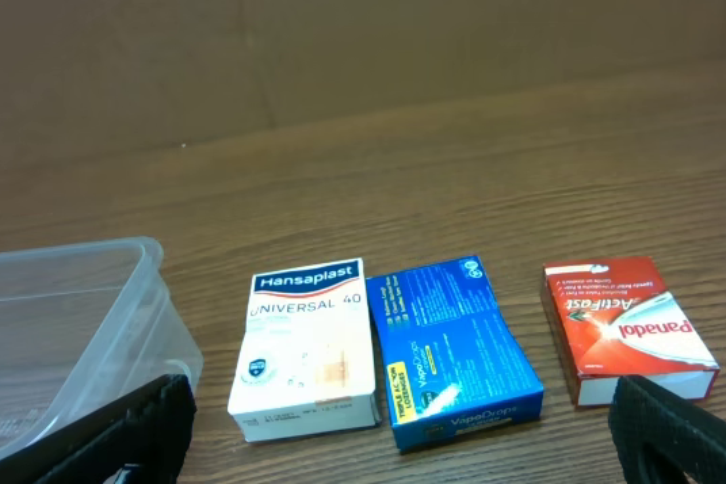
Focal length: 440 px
From the middle of the image, which direction, right or left, should a sideways sweep go so that it reaches the border having never met the red Panadol box at (623, 328)?
A) right
B) left
B
If an object sitting exactly at the photo's centre swapped places with the red Panadol box at (623, 328), which way would that object move, left or right?
A) right
B) left
A
